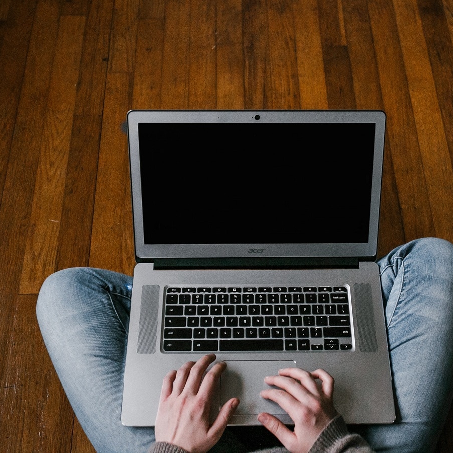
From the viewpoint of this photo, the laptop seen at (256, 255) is 1.115 meters away.
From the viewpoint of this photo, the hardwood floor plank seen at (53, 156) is 1.530 meters away.
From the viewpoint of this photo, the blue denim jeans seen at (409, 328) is 1.098 meters away.
